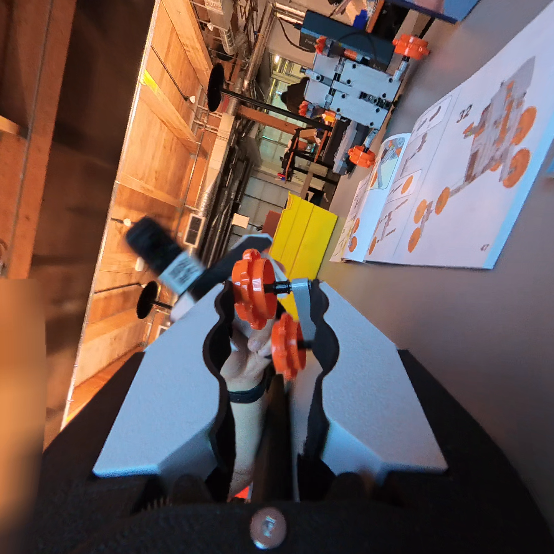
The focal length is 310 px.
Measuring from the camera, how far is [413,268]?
0.20m

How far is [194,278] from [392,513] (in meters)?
0.31

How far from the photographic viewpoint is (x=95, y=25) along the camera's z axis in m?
2.75

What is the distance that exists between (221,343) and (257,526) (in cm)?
6.4

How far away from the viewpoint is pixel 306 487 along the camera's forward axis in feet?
0.73

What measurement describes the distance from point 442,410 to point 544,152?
0.11 m

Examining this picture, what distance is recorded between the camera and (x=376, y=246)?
0.26 m

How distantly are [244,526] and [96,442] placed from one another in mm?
39

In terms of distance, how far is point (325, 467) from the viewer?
7.64 inches

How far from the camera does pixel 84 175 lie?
10.563ft

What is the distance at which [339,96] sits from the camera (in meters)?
0.43

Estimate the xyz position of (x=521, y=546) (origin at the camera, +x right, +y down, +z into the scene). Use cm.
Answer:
(4.1, 4.5, 4.6)

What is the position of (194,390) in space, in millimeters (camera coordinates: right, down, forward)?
(-21, 30, 77)

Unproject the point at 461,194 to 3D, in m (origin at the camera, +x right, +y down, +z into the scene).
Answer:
(0.096, -0.041, 0.169)

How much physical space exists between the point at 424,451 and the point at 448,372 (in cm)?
7.4

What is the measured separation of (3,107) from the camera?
2.79 m

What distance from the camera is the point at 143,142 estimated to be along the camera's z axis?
5.24m
